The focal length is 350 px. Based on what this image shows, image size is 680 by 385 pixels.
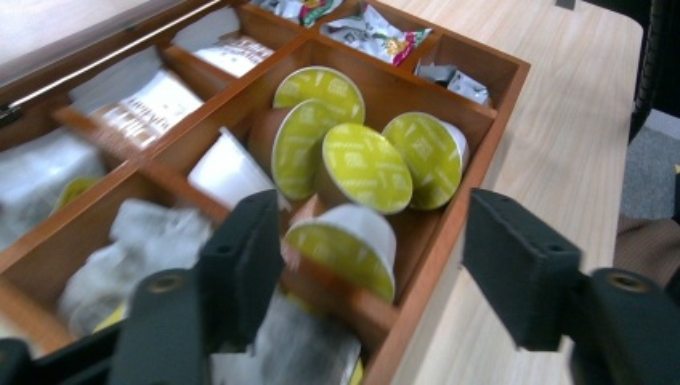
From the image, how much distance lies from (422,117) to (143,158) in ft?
0.44

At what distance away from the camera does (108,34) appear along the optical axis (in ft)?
0.57

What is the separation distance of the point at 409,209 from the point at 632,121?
24.3 centimetres

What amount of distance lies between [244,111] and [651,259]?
12.02 inches

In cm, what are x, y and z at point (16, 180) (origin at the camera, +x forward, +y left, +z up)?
(14.0, 13.1, 0.5)

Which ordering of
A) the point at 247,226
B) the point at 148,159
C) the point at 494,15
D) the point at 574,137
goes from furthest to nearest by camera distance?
the point at 494,15, the point at 574,137, the point at 148,159, the point at 247,226

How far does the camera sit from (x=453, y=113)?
19.8 cm

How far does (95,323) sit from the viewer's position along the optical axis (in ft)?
0.41

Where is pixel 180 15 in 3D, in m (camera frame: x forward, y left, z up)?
(0.206, 0.096, 0.106)

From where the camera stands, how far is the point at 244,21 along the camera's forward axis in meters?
0.23

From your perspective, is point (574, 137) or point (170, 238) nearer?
point (170, 238)

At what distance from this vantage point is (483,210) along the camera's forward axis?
0.08 m

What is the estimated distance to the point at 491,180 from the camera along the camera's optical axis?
0.761 ft

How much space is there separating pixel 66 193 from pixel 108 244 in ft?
0.09

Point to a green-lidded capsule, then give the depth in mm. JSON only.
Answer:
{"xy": [345, 247], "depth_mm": 137}

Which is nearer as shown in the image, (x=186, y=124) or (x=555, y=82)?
(x=186, y=124)

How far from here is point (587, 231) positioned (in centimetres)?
21.5

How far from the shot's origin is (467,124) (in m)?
0.20
